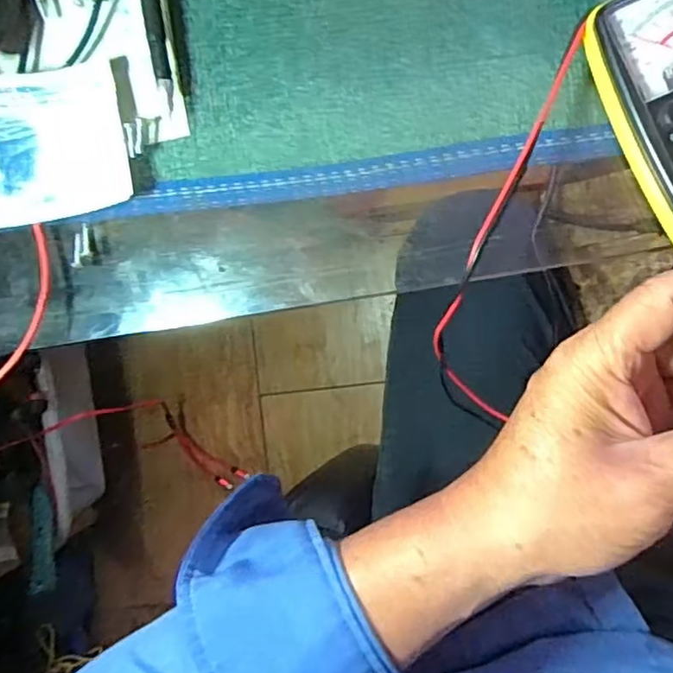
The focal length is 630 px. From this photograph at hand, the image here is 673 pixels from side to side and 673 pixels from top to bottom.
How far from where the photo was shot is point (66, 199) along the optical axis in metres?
0.312

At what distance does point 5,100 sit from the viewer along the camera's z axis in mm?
301

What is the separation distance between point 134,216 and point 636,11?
240mm

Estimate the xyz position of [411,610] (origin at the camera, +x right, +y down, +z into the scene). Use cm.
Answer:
(3.1, 10.7, 26.2)

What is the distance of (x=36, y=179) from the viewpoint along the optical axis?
0.308m

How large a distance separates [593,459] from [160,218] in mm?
219

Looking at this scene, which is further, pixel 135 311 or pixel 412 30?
pixel 135 311

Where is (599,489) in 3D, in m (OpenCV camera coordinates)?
(0.097, 0.055, 0.231)

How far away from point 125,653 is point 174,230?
0.183 meters

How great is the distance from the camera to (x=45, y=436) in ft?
2.557

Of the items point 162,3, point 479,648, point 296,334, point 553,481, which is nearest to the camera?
point 553,481

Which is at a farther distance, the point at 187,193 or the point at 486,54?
the point at 187,193

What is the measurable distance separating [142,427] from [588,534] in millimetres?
909

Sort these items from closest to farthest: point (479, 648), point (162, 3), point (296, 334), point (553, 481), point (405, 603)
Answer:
point (553, 481) < point (405, 603) < point (162, 3) < point (479, 648) < point (296, 334)

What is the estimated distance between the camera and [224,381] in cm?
105.0

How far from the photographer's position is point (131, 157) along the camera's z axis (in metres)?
0.304

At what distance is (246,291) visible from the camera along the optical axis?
11.93 inches

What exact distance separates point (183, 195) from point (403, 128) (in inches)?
4.35

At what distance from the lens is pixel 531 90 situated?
271mm

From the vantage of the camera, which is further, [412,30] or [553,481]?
[412,30]

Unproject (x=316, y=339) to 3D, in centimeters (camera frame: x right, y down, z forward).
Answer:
(-2.6, 0.1, 99.8)

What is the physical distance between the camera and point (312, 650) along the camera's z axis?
26.8 cm
